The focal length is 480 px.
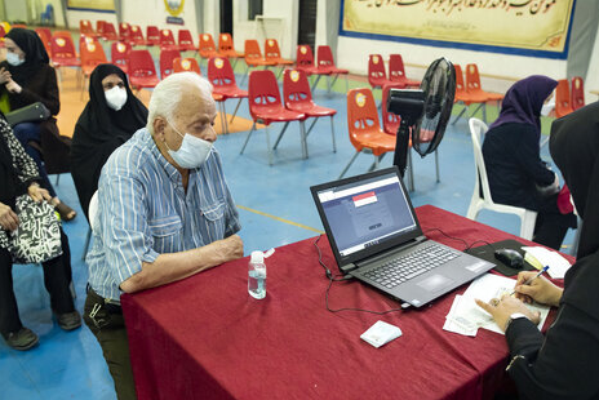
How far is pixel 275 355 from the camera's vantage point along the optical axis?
1156 millimetres

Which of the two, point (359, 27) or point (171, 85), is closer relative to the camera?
point (171, 85)

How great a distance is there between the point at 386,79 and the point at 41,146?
5575mm

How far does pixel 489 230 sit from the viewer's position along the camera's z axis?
198 centimetres

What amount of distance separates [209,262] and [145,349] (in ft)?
1.08

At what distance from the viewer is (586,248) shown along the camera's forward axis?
1.07m

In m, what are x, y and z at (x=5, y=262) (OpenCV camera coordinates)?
(-1.39, 0.30, 2.32)

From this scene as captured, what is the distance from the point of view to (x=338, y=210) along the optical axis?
5.16 feet

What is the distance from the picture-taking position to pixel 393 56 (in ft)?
26.6

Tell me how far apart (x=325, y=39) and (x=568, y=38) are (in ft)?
17.4

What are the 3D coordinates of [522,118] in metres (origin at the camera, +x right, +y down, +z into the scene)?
(1.31, -0.48, 2.80)

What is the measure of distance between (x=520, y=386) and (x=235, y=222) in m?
1.22

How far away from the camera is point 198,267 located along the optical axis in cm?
154

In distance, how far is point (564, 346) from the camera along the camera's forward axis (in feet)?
3.29

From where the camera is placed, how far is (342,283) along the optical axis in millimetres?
1513

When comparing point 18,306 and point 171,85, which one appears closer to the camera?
point 171,85

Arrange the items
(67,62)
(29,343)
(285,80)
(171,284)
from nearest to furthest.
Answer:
1. (171,284)
2. (29,343)
3. (285,80)
4. (67,62)

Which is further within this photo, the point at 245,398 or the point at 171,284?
the point at 171,284

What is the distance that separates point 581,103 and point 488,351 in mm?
6719

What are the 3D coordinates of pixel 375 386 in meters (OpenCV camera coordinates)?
(0.17, 0.42, 1.06)

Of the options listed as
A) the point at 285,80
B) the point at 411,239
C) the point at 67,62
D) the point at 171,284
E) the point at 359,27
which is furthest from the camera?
the point at 359,27

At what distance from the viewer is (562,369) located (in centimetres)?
101

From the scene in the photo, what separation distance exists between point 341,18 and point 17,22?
17.0 m
